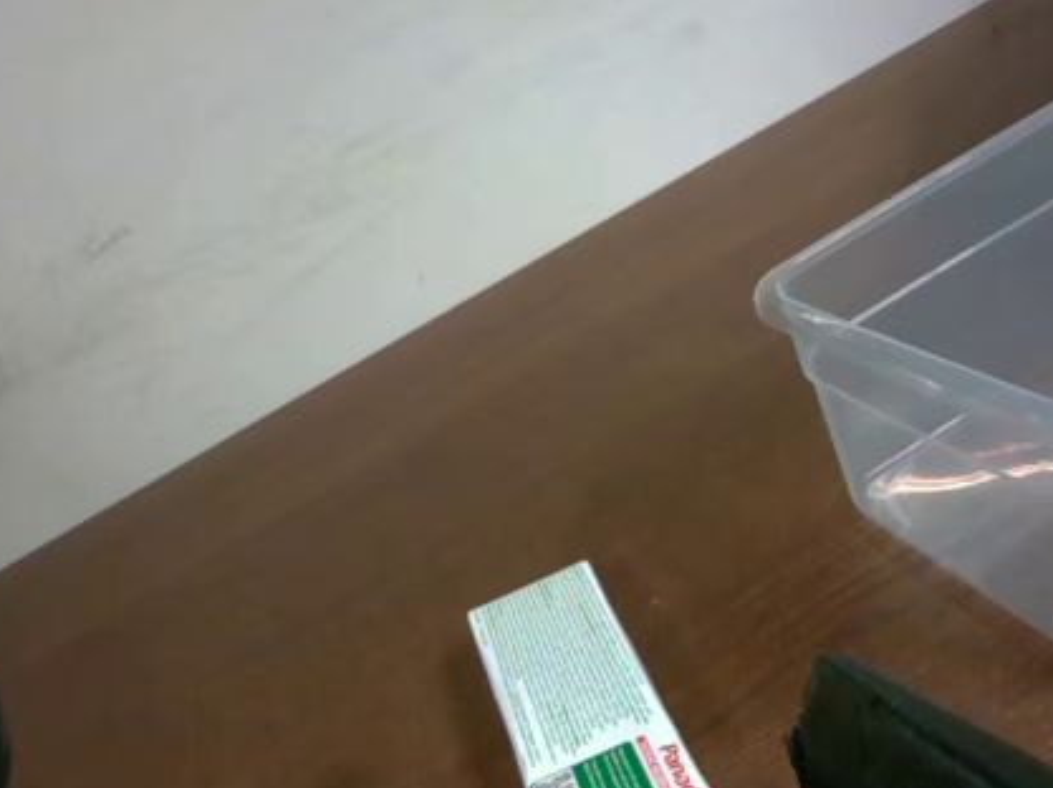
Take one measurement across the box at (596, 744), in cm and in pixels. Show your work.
True size ~ 4.8 cm
Opposite edges: (523, 781), (663, 711)
Apparent size = sqrt((663 - 523)**2 + (781 - 711)**2) = 157 px
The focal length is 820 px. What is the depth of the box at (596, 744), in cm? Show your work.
Depth = focal length * true size / apparent size = 820 * 4.8 / 157 = 25.1 cm
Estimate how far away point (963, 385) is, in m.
0.209
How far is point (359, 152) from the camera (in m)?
0.581
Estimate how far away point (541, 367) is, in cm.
50.7
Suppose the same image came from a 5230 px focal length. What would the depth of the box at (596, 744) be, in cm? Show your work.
Depth = focal length * true size / apparent size = 5230 * 4.8 / 157 = 159.9 cm
